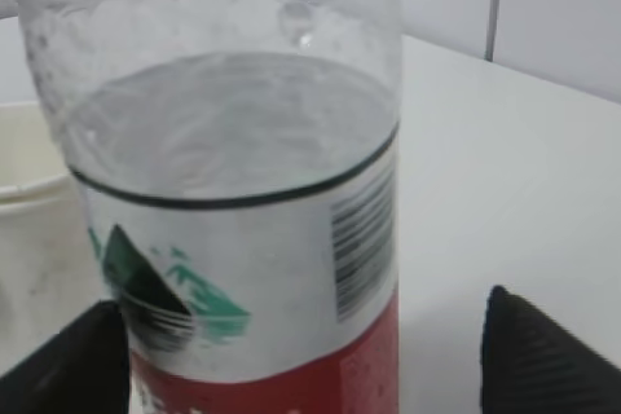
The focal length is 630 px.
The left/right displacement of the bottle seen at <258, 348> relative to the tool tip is 0.8 cm to the left.
